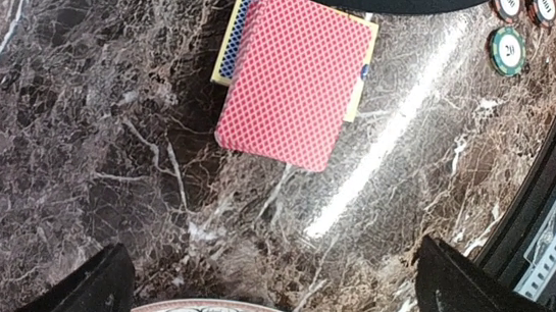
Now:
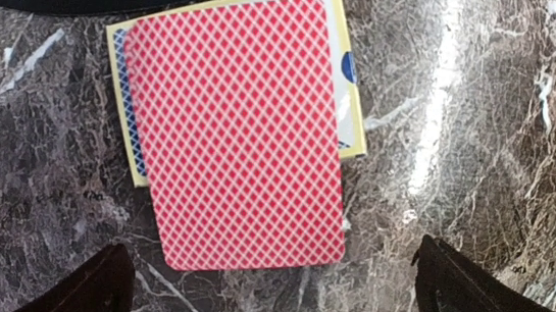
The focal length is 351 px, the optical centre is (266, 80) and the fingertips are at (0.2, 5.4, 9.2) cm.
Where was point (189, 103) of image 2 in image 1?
[280, 48]
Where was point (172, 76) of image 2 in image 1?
[279, 30]
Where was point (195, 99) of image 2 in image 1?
[285, 48]
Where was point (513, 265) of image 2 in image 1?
[401, 256]
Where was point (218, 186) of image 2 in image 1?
[274, 105]
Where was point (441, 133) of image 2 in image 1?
[390, 139]
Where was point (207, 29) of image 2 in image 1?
[309, 17]
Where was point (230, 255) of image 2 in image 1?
[263, 146]
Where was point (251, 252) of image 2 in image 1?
[276, 150]
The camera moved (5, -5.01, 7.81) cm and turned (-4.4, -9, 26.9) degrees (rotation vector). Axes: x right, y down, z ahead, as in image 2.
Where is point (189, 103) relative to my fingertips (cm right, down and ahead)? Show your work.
Same point in image 1: (280, 48)
Lens distortion: small
Corrected for the turn = (280, 48) rotated by (4.4, 9, -26.9) degrees = (312, 5)
Parallax in x = 312 - 189 = 123 px
Pixels from centre = 312 - 266 = 46 px
Depth = (focal length * move right - pixels from centre * move ahead) / parallax = (351 * 5 - 46 * 7.81) / 123 = (1755 - 359.26) / 123 = 1395.74 / 123 = 11.3 cm
Right of the camera = (x - centre x) * depth / focal length = (189 - 266) * 11.3 / 351 = -2.5 cm
Down from the camera = (y - centre y) * depth / focal length = (103 - 80) * 11.3 / 351 = 0.7 cm
From the fingertips = (right, down, depth) - fingertips = (-2.5, 0.7, 11.3) - (0.2, 5.4, 9.2) = (-2.7, -4.7, 2.1) cm
Between the fingers? no
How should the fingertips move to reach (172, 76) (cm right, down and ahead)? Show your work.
Same point in image 1: (279, 30)
Lens distortion: small
Corrected for the turn = (279, 30) rotated by (4.4, 9, -26.9) degrees = (302, -11)
Parallax in x = 302 - 172 = 130 px
Pixels from centre = 302 - 266 = 36 px
Depth = (focal length * move right - pixels from centre * move ahead) / parallax = (351 * 5 - 36 * 7.81) / 130 = (1755 - 281.16) / 130 = 1473.84 / 130 = 11.3 cm
Right of the camera = (x - centre x) * depth / focal length = (172 - 266) * 11.3 / 351 = -3.0 cm
Down from the camera = (y - centre y) * depth / focal length = (76 - 80) * 11.3 / 351 = -0.1 cm
From the fingertips = (right, down, depth) - fingertips = (-3.0, -0.1, 11.3) - (0.2, 5.4, 9.2) = (-3.2, -5.5, 2.1) cm
Between the fingers? no
